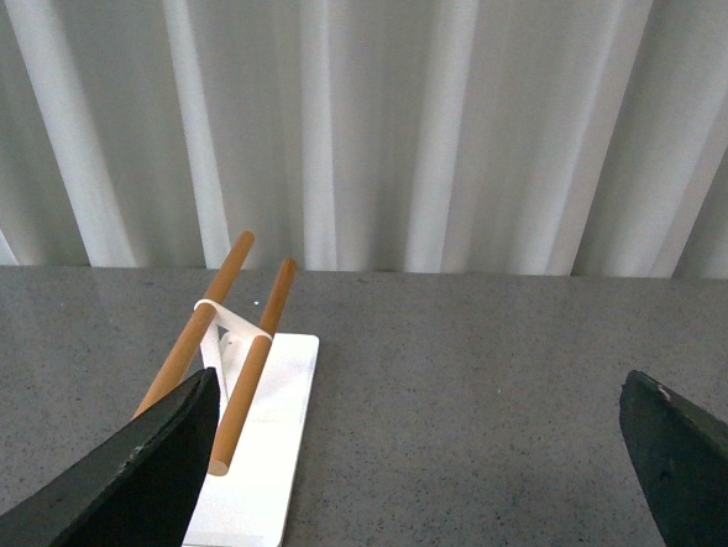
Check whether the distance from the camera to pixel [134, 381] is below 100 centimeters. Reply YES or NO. YES
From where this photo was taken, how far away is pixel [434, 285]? It's 67.1 centimeters away.
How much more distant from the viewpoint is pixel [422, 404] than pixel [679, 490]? It's 39.4 centimeters farther away.
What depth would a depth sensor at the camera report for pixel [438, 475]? I'd say 40.4 centimeters.
